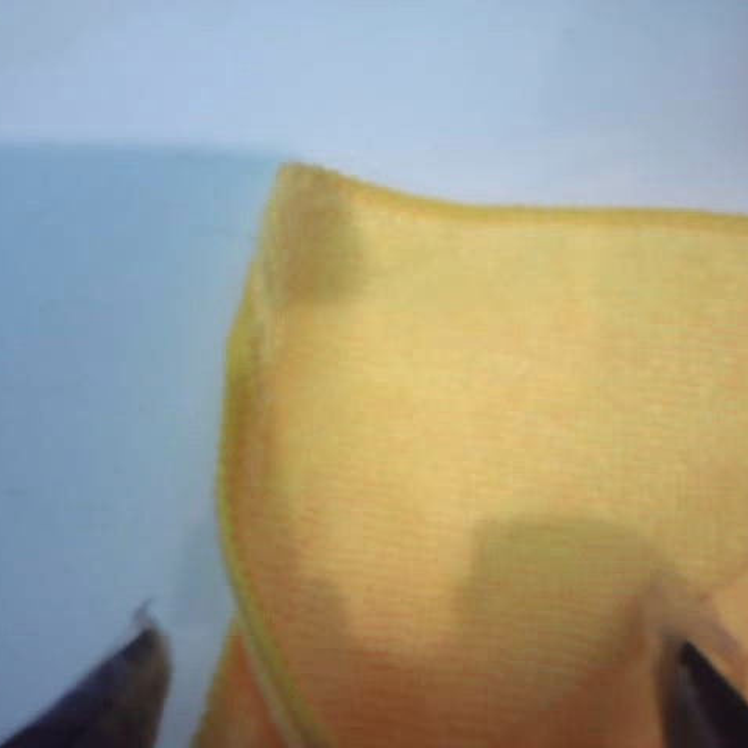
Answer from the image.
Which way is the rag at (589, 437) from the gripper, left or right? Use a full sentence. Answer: To center on the rag at (589, 437), the arm must translate right.
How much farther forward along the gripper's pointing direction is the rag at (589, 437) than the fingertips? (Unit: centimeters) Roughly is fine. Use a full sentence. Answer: The along-axis distance from the fingertips to the rag at (589, 437) works out to 4 centimeters.
